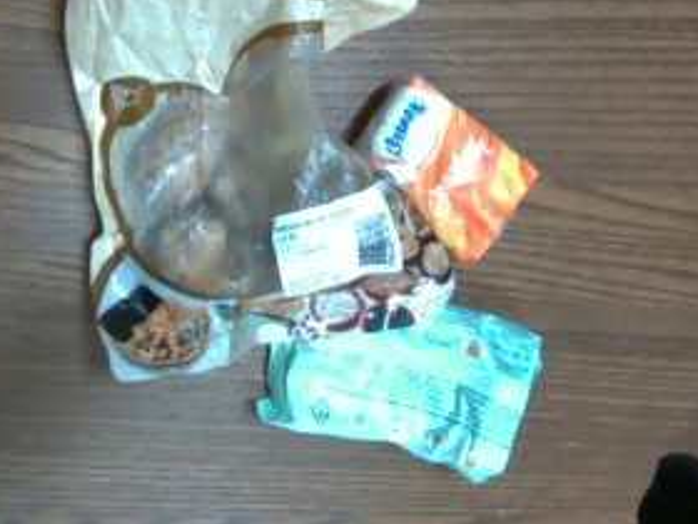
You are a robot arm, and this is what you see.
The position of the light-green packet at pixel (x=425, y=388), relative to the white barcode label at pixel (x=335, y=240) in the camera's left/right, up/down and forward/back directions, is 4.2 centimeters right, 6.4 centimeters down and 3.6 centimeters forward.
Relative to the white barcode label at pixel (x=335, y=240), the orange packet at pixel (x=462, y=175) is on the right in the image.
